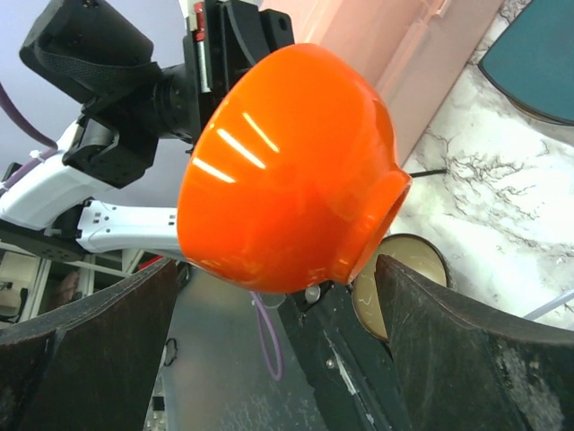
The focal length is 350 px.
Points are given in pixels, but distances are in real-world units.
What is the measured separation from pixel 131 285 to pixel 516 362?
10.1 centimetres

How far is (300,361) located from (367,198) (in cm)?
42.9

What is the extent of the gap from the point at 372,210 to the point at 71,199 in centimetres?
37.2

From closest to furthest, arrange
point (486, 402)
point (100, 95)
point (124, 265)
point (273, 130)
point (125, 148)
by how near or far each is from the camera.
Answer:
point (486, 402) < point (273, 130) < point (100, 95) < point (125, 148) < point (124, 265)

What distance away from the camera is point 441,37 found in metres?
0.396

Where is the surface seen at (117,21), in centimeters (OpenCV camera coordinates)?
(-11.1, -12.7, 22.6)

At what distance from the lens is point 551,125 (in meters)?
0.350

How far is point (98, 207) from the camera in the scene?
0.481 m

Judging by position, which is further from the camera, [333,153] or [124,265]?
[124,265]

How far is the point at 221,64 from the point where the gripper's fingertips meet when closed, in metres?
0.130

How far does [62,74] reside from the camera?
238 mm

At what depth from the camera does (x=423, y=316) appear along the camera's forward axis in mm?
94

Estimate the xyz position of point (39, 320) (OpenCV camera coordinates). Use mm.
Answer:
(-61, 25, 85)

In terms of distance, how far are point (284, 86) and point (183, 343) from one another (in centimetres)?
76.6

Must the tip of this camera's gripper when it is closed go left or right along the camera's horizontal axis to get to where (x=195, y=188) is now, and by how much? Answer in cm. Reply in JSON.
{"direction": "left", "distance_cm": 2.4}

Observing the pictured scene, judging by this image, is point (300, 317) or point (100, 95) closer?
point (100, 95)

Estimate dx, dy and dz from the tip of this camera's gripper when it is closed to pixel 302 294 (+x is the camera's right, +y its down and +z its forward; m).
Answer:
(0.026, 0.096, 0.386)

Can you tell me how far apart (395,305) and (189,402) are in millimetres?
685

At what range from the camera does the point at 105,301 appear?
0.096m

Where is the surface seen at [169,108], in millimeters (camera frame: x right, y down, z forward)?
(-85, -78, 251)

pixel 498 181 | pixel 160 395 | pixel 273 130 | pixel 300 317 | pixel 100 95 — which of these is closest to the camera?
pixel 273 130

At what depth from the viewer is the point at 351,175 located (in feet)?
0.384

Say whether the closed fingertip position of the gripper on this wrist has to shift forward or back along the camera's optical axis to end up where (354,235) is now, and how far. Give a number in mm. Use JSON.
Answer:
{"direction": "back", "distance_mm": 25}

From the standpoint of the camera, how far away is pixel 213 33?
202mm

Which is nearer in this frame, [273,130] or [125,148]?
[273,130]

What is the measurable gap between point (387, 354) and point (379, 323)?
59mm

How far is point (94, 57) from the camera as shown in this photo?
0.224 m
